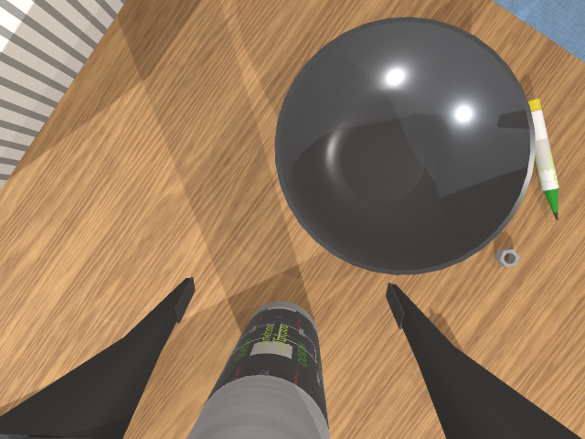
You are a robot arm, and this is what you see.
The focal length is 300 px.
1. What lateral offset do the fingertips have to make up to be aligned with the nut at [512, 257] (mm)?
right 170 mm
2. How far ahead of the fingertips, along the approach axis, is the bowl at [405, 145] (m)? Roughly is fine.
approx. 0.14 m
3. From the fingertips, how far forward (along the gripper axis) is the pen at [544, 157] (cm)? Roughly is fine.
approx. 13 cm
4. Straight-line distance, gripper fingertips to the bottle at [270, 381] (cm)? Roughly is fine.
approx. 4 cm
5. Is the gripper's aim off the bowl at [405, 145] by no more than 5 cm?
no
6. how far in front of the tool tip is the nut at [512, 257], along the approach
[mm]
approx. 101 mm
